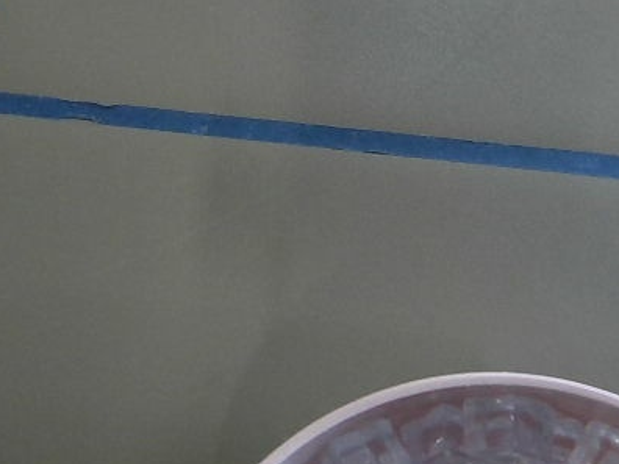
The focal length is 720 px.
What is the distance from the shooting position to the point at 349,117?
0.320 m

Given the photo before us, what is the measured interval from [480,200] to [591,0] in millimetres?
102

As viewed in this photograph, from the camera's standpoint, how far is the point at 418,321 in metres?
0.307

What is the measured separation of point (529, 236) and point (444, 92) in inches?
2.88

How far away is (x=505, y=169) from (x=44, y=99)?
210 mm

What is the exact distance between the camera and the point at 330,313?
1.025 ft

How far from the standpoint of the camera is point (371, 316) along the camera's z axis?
1.017 ft

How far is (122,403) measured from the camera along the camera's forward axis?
31.9 centimetres

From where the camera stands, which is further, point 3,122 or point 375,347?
point 3,122

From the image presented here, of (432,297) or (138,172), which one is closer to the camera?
(432,297)

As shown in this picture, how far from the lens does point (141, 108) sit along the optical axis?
332 mm

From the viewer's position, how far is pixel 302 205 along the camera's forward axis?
319 millimetres

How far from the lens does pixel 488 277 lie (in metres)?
0.306

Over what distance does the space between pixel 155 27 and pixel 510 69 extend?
16.1 cm

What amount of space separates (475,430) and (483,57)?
0.162 meters

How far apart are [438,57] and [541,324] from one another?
0.125 metres

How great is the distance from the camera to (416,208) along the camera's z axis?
31.2 cm

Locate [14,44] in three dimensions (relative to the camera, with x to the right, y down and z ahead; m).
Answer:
(-0.135, -0.086, 0.342)

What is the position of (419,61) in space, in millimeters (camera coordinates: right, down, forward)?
(49, -76, 319)

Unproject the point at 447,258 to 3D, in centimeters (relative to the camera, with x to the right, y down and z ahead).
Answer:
(6.0, 1.1, 30.9)
